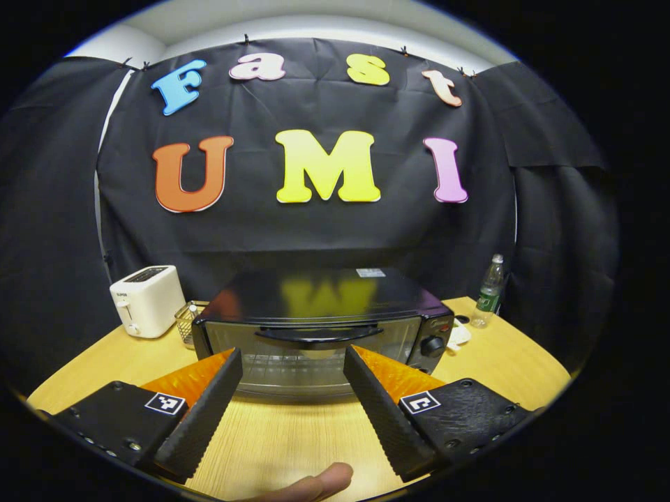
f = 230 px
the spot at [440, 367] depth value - 33.1 centimetres
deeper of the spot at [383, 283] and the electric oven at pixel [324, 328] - the spot at [383, 283]
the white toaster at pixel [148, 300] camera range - 33.2 centimetres
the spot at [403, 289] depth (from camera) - 31.2 centimetres
